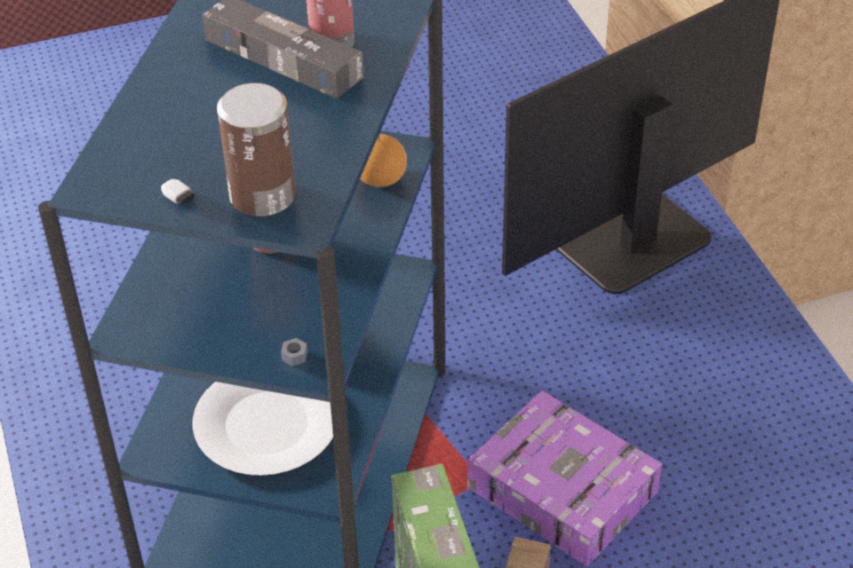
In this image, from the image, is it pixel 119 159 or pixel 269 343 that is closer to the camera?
pixel 119 159

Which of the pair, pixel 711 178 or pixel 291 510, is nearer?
pixel 291 510

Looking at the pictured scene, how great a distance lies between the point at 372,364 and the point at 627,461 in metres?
0.374

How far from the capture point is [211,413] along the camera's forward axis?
190.4cm

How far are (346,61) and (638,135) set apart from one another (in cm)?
73.0

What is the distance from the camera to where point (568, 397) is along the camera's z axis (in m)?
2.227

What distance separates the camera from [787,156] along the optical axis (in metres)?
3.060

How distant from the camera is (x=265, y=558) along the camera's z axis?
2020 mm

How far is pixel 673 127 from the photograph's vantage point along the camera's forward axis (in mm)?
2343

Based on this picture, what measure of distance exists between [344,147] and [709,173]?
5.457 ft

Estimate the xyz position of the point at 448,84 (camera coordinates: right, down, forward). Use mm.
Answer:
(39, -357, 2760)

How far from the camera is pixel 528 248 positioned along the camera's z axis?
7.531 feet

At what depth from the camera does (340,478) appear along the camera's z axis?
173.4 cm

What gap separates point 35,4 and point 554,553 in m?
1.466

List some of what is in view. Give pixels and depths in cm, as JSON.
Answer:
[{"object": "plug", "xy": [178, 192], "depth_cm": 154.6}, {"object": "nut", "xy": [292, 347], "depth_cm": 169.4}]

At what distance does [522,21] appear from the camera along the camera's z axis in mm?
2895

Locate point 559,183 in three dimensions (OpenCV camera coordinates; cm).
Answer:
(19.4, -14.7, 224.7)

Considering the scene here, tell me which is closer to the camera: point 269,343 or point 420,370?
point 269,343
